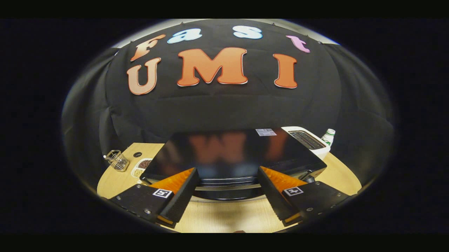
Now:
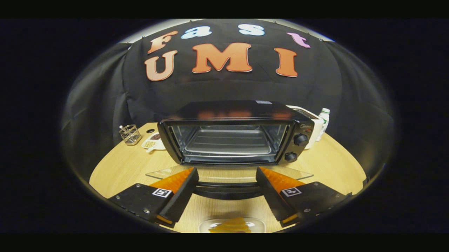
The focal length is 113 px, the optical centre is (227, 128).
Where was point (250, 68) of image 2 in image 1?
[245, 80]
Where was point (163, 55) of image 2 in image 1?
[146, 63]
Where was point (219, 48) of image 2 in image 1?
[209, 54]
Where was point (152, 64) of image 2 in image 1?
[134, 74]
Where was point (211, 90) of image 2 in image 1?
[200, 107]
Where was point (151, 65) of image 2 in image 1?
[133, 76]
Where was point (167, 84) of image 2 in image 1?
[150, 99]
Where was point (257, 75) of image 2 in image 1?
[253, 87]
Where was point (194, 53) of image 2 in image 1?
[180, 61]
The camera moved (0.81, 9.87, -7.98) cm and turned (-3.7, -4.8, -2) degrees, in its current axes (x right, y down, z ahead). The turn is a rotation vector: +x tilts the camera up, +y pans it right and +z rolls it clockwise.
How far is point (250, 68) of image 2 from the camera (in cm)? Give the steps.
In image 1: (245, 80)
Lens distortion: too large to triangulate
Estimated depth ≈ 58.3 cm
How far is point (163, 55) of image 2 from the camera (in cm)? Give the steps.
In image 1: (146, 63)
Lens distortion: too large to triangulate
Estimated depth ≈ 52.1 cm
